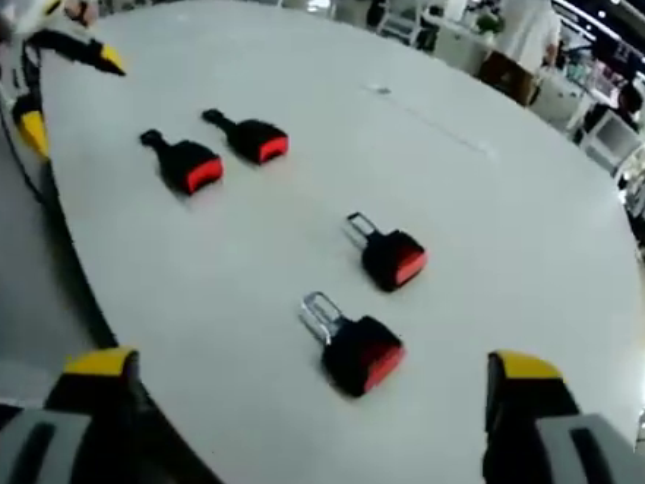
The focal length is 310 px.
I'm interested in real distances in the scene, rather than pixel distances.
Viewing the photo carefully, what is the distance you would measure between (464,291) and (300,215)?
189 mm

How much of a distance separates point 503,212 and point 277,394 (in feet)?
1.268

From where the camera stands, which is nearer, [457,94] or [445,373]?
[445,373]

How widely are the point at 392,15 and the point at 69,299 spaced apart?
332.9 cm

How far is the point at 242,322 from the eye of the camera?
234 mm

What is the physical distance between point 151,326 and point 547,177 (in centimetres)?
72.6

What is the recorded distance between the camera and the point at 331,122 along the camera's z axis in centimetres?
46.2

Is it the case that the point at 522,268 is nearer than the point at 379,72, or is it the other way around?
the point at 522,268

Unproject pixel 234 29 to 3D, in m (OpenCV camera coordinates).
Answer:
(-0.279, -0.705, 0.821)

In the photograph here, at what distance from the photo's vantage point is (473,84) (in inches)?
33.87

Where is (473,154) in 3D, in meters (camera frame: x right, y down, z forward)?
(0.276, -0.153, 0.497)

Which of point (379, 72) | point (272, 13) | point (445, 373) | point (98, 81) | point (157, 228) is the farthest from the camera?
point (272, 13)

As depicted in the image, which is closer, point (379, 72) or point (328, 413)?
point (328, 413)

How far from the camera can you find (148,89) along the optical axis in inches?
18.11

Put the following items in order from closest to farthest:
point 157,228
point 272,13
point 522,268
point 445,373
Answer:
1. point 445,373
2. point 157,228
3. point 522,268
4. point 272,13

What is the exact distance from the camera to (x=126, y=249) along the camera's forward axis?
24.9 cm

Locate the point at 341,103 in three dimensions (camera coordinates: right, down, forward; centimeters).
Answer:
(3.8, -25.1, 52.2)

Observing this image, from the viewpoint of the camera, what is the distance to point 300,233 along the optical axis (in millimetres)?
303

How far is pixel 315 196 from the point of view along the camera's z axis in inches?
13.38

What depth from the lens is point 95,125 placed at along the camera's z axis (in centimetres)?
36.8

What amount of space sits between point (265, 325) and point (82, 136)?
40.1 cm

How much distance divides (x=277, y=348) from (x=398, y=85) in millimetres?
660

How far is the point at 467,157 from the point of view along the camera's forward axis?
48.1 cm
